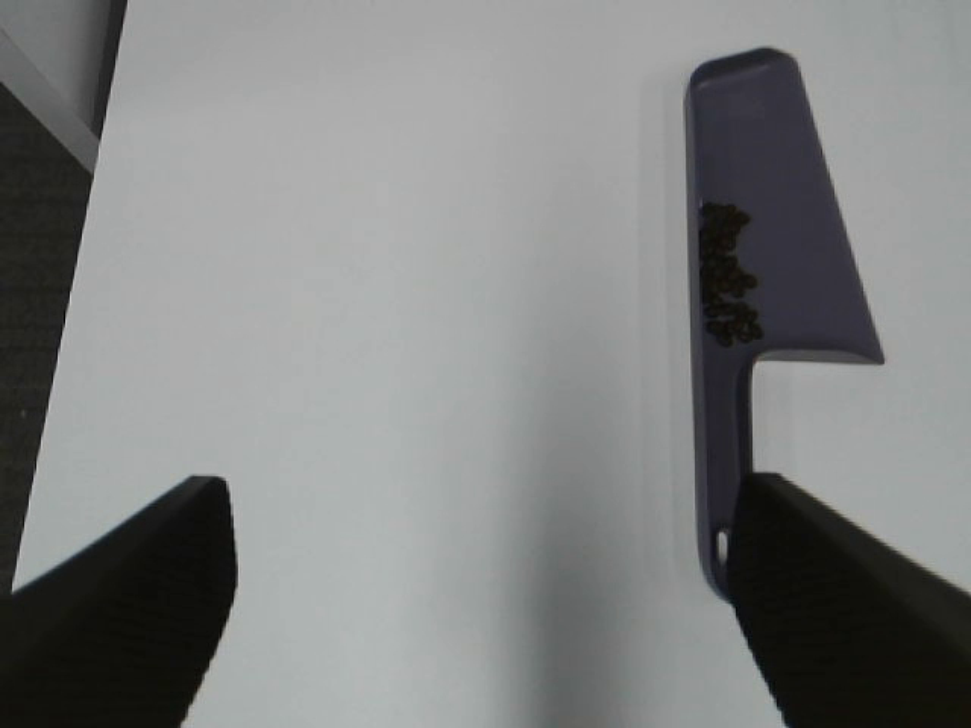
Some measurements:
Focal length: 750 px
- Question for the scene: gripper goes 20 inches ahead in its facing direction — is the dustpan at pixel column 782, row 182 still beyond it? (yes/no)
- No.
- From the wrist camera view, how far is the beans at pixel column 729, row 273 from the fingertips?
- 39.4 centimetres.
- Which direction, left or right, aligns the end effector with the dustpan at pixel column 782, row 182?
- Right.
